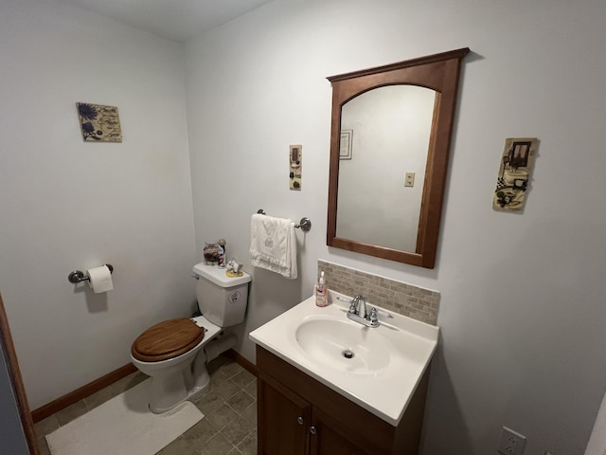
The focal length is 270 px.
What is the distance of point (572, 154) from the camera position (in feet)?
2.68

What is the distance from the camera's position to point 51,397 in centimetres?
169

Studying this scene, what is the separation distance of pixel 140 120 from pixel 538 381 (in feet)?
8.06

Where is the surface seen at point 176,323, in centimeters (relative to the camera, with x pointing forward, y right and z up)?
(184, -86, -66)

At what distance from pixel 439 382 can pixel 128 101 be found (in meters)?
2.33

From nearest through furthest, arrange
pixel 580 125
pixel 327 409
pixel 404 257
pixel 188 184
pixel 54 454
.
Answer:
1. pixel 580 125
2. pixel 327 409
3. pixel 404 257
4. pixel 54 454
5. pixel 188 184

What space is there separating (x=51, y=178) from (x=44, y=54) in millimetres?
642

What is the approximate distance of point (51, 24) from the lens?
4.63 ft

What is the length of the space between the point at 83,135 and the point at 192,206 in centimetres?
81

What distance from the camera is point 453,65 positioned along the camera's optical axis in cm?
95

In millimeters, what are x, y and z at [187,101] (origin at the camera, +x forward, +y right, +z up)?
(2012, -864, 934)

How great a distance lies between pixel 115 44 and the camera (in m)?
1.63

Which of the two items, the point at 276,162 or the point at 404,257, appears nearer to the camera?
the point at 404,257

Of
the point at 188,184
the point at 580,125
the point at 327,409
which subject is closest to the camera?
the point at 580,125

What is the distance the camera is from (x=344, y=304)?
1.40m

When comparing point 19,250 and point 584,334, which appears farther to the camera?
point 19,250

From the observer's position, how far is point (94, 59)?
1568 mm

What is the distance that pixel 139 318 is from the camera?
2.02 meters

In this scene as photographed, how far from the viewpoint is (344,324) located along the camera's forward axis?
1276 mm

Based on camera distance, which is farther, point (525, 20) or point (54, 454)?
point (54, 454)

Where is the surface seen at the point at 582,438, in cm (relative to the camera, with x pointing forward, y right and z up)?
(92, 95, -72)

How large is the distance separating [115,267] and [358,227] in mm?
1656

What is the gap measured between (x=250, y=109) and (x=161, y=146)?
78 cm
